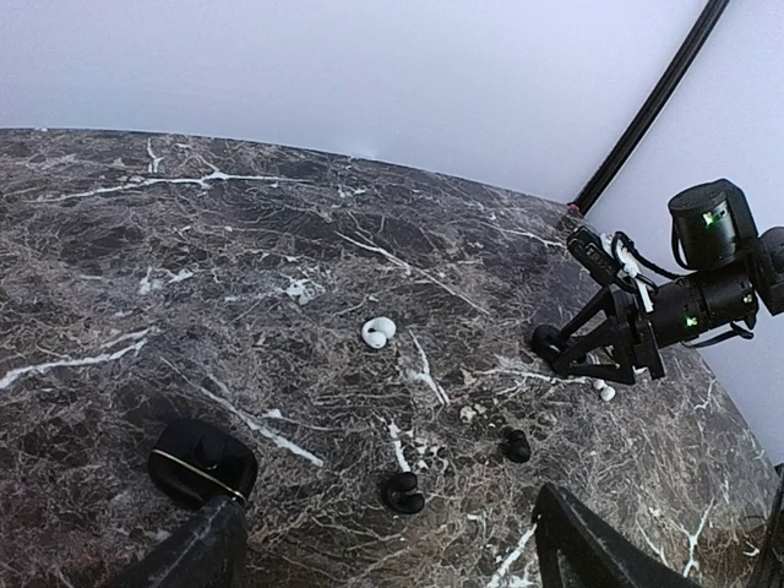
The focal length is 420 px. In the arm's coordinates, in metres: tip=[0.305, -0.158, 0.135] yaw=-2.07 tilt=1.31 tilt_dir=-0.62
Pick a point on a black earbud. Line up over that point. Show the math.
Black earbud: pixel (401, 496)
Going straight down, the gripper lands at: (283, 587)
Gap right in the image ≈ 0.062 m
Gap up in the image ≈ 0.060 m
Image right, in the arm's axes = (cos(yaw), sin(yaw)) = (cos(-2.07), sin(-2.07)) = (-0.479, -0.878)
Image up, in the arm's axes = (-sin(yaw), cos(yaw)) = (0.878, -0.479)
Move = gap right × image right + gap up × image up = 0.062 × (-0.479, -0.878) + 0.060 × (0.878, -0.479) = (0.023, -0.083) m
Goal = tip + move = (0.305, -0.158) + (0.023, -0.083) = (0.328, -0.241) m
Length of the move = √(0.023² + (-0.083)²) = 0.086 m
Already lined up (within 0.02 m)? 0.086 ≥ 0.02, so no
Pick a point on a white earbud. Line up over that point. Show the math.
White earbud: pixel (380, 330)
Going straight down, the gripper lands at: (283, 587)
Gap right in the image ≈ 0.046 m
Gap up in the image ≈ 0.188 m
Image right, in the arm's axes = (cos(yaw), sin(yaw)) = (cos(-2.07), sin(-2.07)) = (-0.479, -0.878)
Image up, in the arm's axes = (-sin(yaw), cos(yaw)) = (0.878, -0.479)
Move = gap right × image right + gap up × image up = 0.046 × (-0.479, -0.878) + 0.188 × (0.878, -0.479) = (0.143, -0.130) m
Goal = tip + move = (0.305, -0.158) + (0.143, -0.130) = (0.448, -0.288) m
Length of the move = √(0.143² + (-0.130)²) = 0.193 m
Already lined up (within 0.02 m)? 0.193 ≥ 0.02, so no
